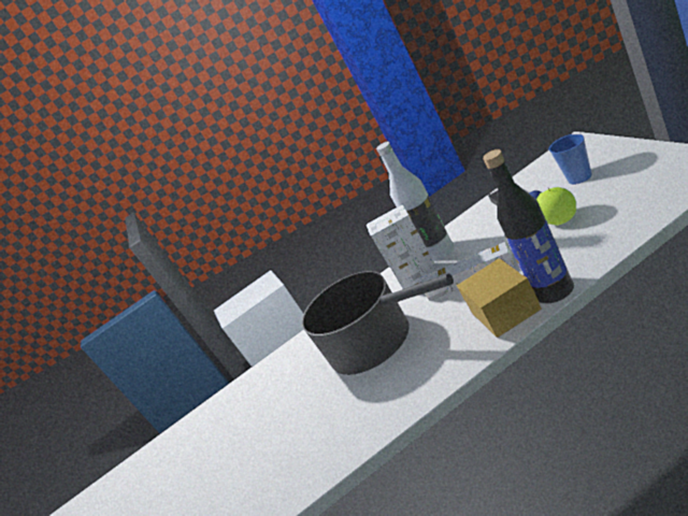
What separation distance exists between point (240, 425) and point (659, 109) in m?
1.85

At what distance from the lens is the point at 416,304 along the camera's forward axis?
1.36 metres

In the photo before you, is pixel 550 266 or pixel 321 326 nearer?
pixel 550 266

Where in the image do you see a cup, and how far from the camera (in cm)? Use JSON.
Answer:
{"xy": [572, 158], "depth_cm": 138.3}

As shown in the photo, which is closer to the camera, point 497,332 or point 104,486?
point 497,332

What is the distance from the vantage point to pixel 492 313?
1.11m

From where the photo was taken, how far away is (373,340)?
122.2 cm

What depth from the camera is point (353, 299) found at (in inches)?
54.93

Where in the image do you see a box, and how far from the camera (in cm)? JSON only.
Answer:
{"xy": [402, 247], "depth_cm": 137.0}

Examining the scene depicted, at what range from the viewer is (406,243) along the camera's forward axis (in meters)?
1.37

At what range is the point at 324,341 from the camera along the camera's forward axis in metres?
1.23

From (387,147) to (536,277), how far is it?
1.477ft

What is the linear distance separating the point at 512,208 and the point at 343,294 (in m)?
0.47

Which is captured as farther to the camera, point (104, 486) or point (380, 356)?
point (104, 486)

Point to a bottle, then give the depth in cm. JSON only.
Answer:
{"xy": [529, 234], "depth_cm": 106.4}

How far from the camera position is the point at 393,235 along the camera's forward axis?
1356 mm

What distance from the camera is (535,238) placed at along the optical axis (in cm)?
106.7

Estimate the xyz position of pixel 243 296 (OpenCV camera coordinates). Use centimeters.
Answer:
(-43.2, 16.4, 265.9)

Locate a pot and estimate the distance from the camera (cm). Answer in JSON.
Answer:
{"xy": [368, 332], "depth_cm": 121.2}

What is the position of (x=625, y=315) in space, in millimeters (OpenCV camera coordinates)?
(898, 184, 1976)

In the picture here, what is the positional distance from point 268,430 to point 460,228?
2.211 feet
